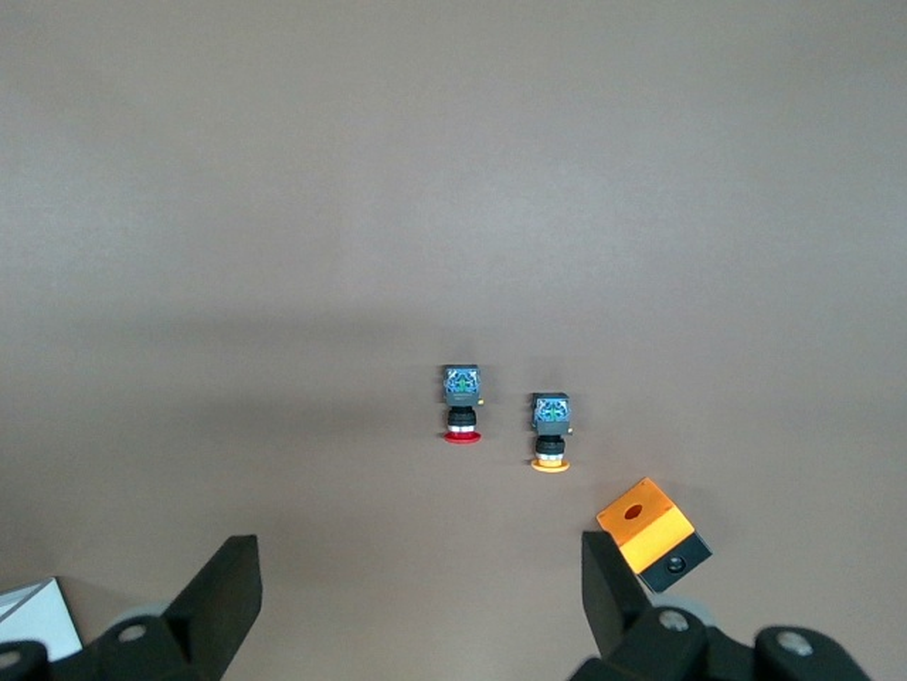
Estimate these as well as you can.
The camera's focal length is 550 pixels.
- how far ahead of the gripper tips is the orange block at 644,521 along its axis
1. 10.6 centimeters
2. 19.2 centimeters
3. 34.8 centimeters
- 3
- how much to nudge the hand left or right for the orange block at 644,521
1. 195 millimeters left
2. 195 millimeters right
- 2
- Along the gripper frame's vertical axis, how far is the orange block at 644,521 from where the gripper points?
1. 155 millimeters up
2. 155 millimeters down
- 2
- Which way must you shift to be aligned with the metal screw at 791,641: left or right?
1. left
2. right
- 2
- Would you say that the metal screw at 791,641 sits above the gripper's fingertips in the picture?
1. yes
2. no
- 2
